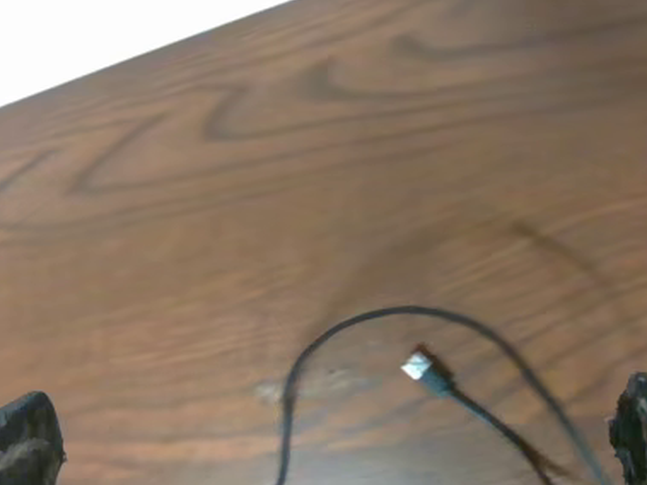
What's the camera's distance to the surface at <258, 128>?
Answer: 17.5 inches
nearer the camera? the surface at <618, 156> or the surface at <14, 438>
Answer: the surface at <14, 438>
Work out how far the surface at <635, 298> is from the camera's viewpoint.
Answer: 13.4 inches
Estimate, in the real 3D scene, the distance from the surface at <635, 298> to the surface at <120, 369>.
Answer: 14.8 inches
Find the real distance, not the image one, between the surface at <612, 19> and the surface at <258, 128>.
Answer: 10.5 inches
